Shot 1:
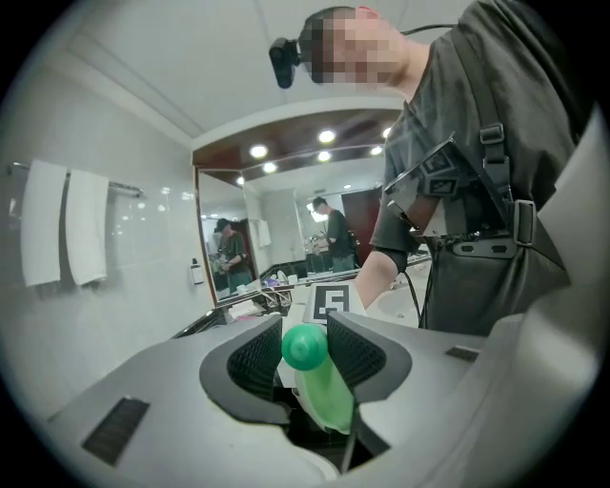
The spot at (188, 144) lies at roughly 0.8 m from the camera.
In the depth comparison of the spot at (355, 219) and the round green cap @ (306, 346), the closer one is the round green cap @ (306, 346).
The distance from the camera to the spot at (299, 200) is 2.5 m.
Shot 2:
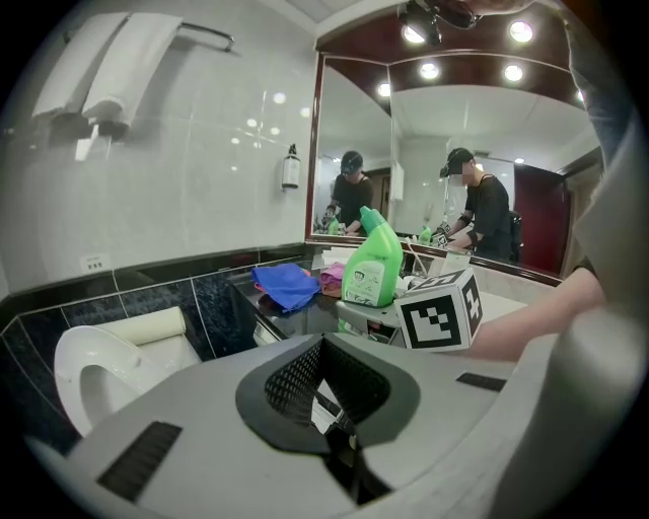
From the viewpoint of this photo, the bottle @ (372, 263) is 0.2 m away.
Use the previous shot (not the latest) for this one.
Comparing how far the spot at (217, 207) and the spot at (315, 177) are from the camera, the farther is the spot at (315, 177).
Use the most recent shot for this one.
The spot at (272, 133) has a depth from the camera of 0.5 m.
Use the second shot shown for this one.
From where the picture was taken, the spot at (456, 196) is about 1.4 m away.
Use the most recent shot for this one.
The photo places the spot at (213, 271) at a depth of 0.4 m.
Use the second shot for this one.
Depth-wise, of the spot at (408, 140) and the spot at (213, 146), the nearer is the spot at (213, 146).
